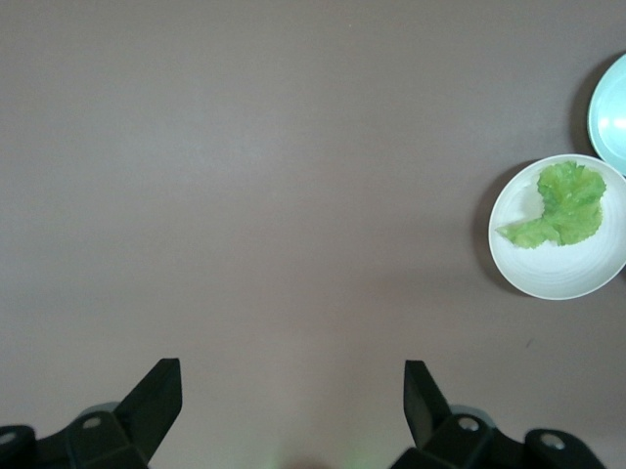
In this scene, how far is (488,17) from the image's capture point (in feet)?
1.856

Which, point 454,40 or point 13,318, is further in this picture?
point 13,318

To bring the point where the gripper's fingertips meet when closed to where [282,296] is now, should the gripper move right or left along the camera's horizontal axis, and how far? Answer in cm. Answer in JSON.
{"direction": "left", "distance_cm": 4.7}

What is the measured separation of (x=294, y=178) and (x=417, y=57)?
265mm

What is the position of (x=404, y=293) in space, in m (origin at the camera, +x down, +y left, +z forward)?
(0.091, -0.146, 0.627)

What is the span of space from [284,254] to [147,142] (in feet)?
0.949

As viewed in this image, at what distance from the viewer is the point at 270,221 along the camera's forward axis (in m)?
0.622

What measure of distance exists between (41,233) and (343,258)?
1.698 ft

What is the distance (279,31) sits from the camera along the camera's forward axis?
1.917ft

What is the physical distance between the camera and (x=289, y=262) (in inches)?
24.78

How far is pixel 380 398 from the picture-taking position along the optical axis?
65.2 centimetres

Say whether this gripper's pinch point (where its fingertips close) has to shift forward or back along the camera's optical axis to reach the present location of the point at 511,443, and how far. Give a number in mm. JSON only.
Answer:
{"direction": "back", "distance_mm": 60}

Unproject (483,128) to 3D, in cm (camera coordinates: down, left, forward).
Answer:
(-17.2, -26.1, 58.8)

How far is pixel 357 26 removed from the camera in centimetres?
57.8

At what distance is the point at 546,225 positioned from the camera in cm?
58.7

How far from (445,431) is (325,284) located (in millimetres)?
530

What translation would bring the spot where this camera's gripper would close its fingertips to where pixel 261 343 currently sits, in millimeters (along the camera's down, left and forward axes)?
(118, 83, 486)

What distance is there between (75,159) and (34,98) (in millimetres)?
116

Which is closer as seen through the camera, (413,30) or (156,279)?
(413,30)

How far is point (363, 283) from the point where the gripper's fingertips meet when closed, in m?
0.473

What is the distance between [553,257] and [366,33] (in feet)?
1.504

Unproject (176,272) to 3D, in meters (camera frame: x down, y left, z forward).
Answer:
(0.057, 0.236, 0.641)

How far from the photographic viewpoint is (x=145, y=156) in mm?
619

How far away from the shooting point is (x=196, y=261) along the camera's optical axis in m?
0.637

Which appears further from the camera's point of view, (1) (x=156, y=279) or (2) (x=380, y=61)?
(1) (x=156, y=279)
